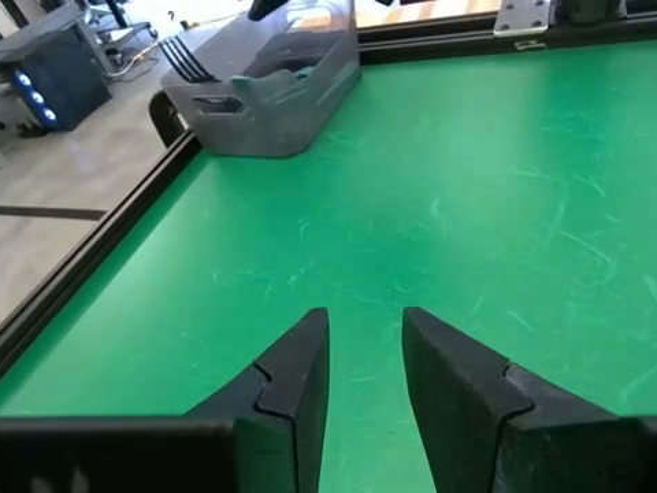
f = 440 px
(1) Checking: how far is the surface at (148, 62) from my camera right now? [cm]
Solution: about 361 centimetres
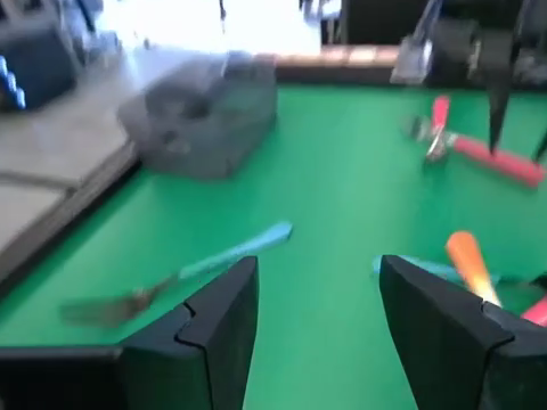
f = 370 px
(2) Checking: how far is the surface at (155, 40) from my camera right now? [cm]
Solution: about 393 centimetres
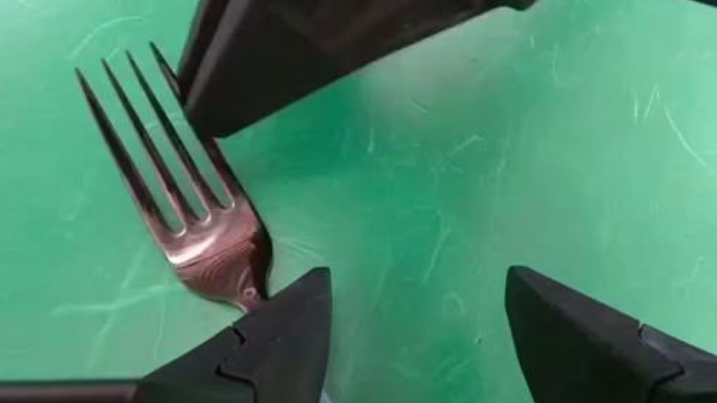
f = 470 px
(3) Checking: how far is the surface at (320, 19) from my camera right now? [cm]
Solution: about 10 centimetres
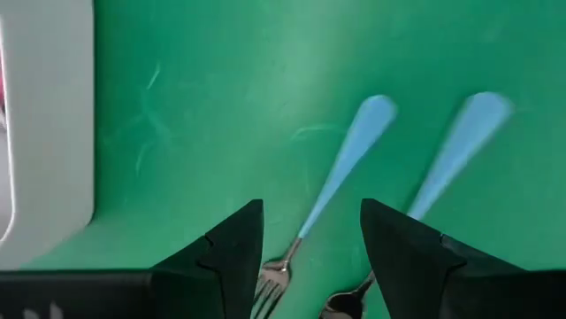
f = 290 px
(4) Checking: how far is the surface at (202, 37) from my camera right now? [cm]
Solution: about 18 centimetres
